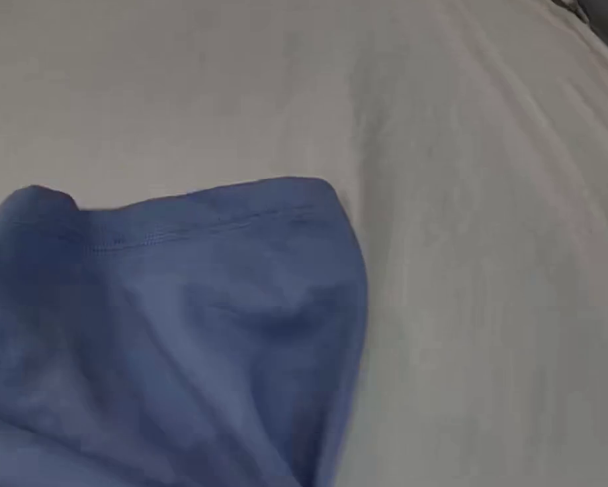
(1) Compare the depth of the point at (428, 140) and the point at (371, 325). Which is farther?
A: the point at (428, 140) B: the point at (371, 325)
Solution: A
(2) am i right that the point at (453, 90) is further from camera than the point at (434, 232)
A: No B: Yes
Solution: B
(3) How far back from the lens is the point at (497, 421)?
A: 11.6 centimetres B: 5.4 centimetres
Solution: A
